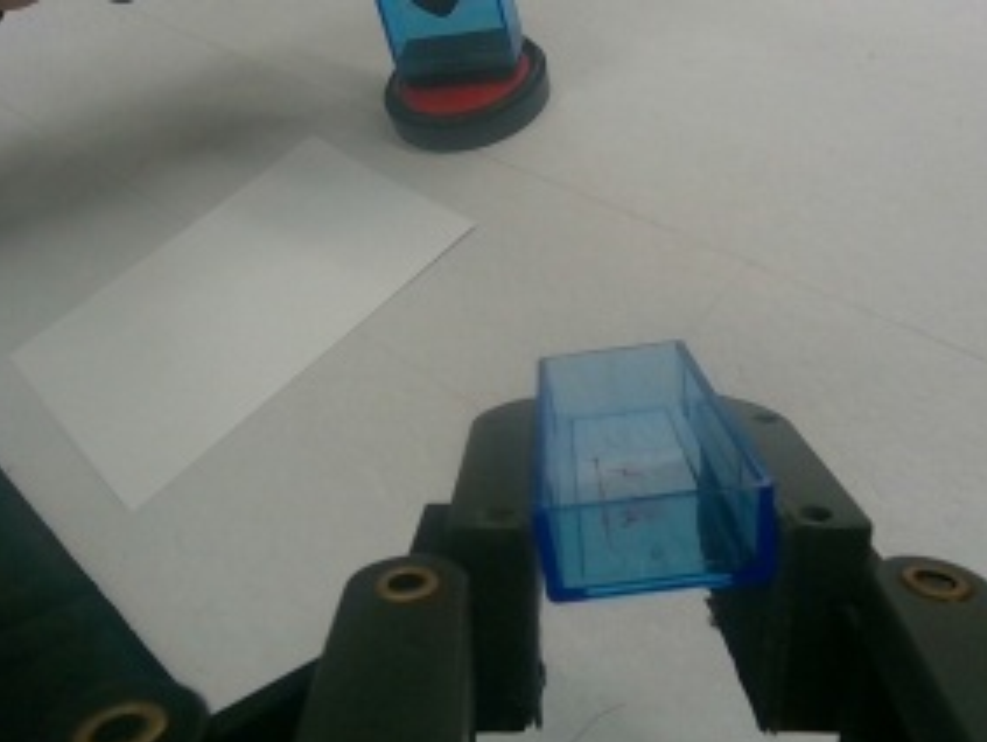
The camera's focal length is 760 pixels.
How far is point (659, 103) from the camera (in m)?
0.298
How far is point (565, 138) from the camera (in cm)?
29.7
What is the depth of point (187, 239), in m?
0.302
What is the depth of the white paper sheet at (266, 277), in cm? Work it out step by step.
True span ≈ 14.5 cm
Edge pixels: (70, 435), (387, 181)
Apparent span = √((387 - 70)² + (435 - 181)²) = 406 px
Depth = focal length × true span / apparent span = 760 × 14.5 / 406 = 27.1 cm
